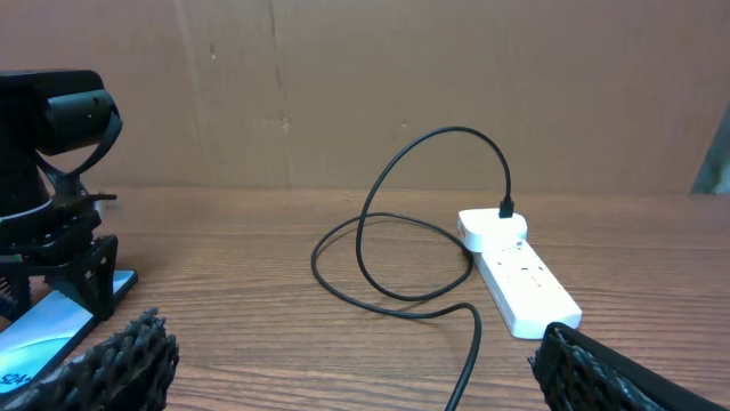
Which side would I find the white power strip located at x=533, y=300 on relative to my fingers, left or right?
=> right
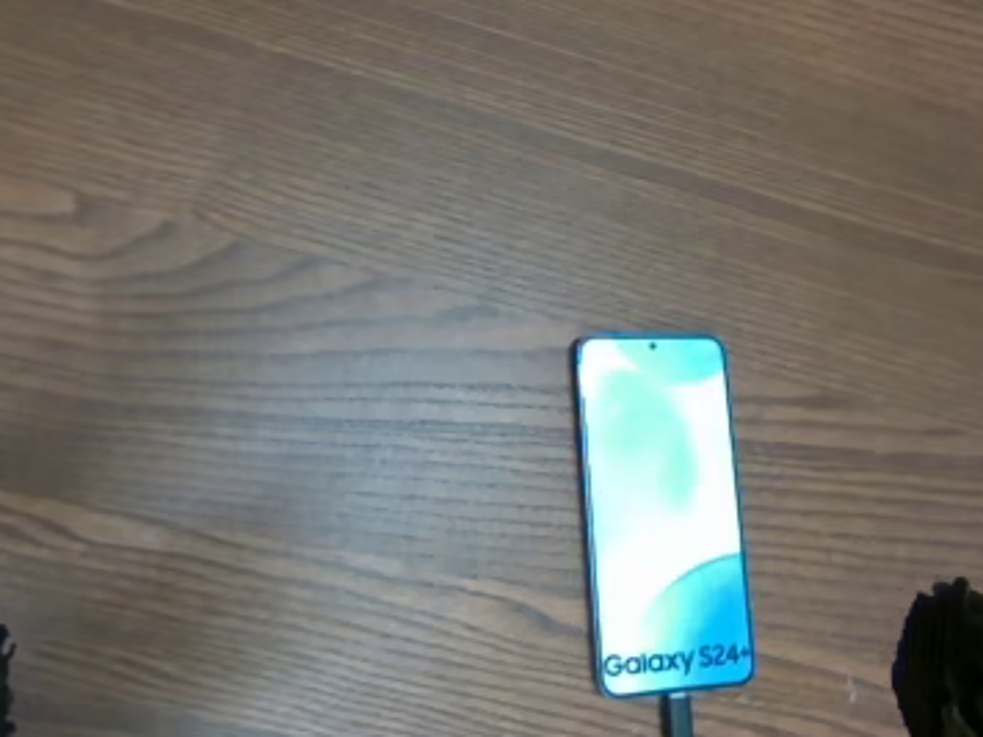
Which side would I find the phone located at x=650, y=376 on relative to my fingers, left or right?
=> right
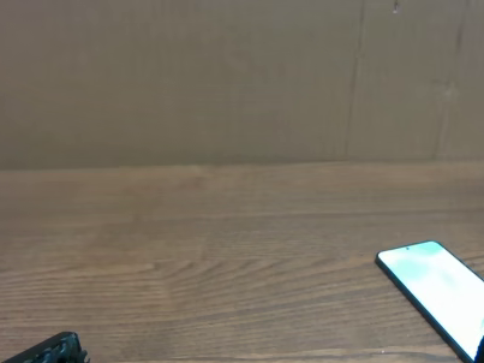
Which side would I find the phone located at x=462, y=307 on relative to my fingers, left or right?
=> right
